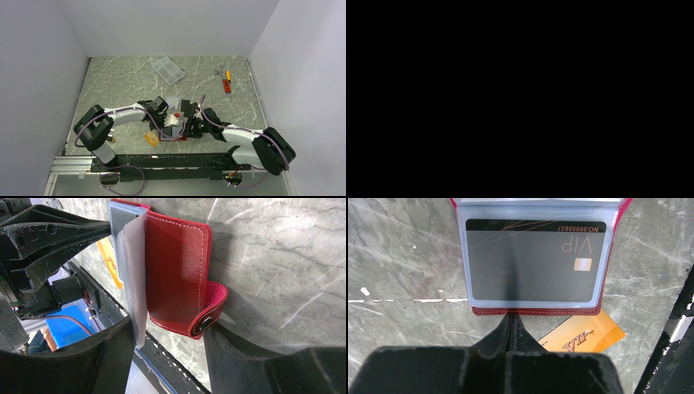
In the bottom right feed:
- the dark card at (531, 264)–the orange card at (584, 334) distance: 8.8 centimetres
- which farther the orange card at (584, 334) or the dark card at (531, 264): the orange card
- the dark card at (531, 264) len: 8.6 centimetres
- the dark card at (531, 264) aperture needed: 5.3 centimetres
